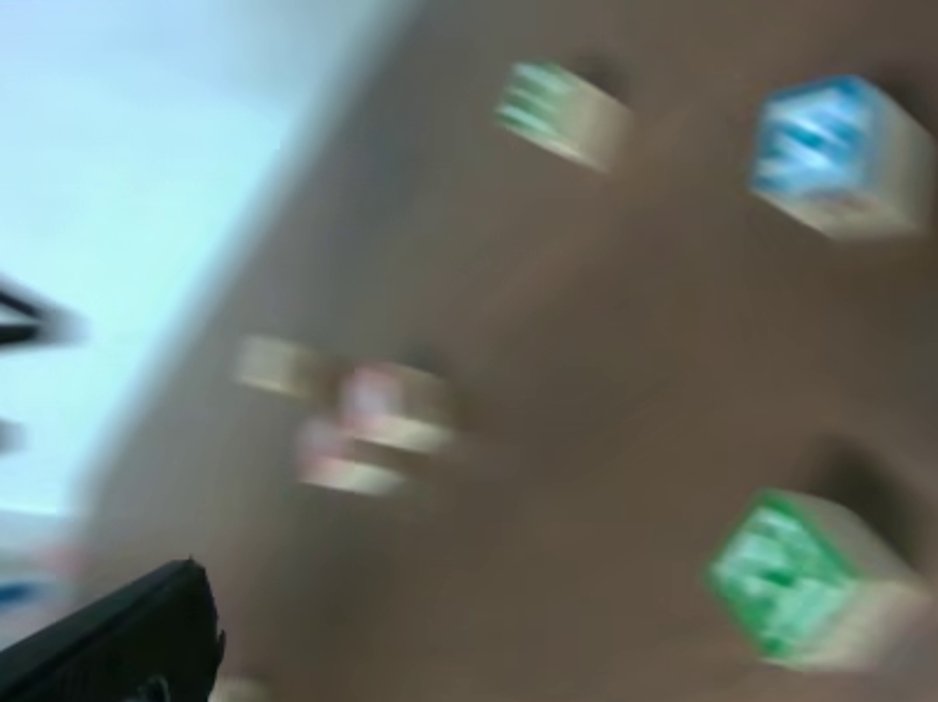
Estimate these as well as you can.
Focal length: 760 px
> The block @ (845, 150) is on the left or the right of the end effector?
The block @ (845, 150)? right.
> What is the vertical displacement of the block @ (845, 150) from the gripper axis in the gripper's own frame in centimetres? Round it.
Around 4 centimeters up, I think.
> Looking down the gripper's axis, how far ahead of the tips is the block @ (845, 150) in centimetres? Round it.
Estimated 12 centimeters.
